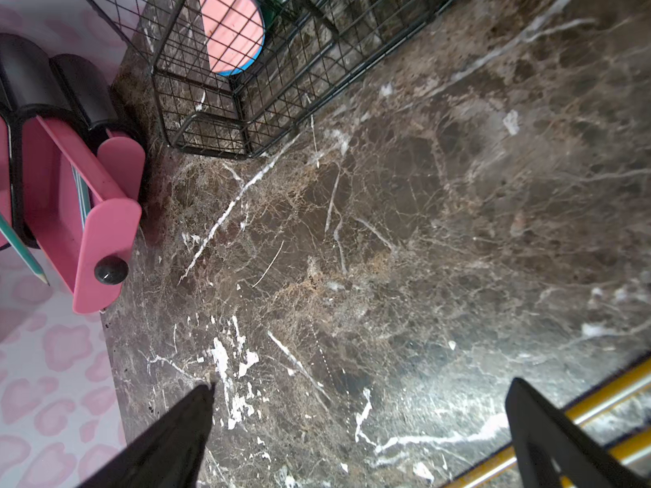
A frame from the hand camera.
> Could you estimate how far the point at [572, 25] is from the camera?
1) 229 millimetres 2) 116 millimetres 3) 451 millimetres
2) 116 millimetres
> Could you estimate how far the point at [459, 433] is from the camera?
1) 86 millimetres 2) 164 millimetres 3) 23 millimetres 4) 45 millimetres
2) 164 millimetres
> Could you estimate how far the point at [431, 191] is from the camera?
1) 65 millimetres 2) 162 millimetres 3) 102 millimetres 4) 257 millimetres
2) 162 millimetres
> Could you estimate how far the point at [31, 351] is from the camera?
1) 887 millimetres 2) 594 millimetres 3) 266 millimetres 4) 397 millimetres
2) 594 millimetres
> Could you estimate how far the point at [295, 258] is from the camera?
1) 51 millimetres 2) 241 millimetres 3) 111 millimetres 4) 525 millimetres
2) 241 millimetres
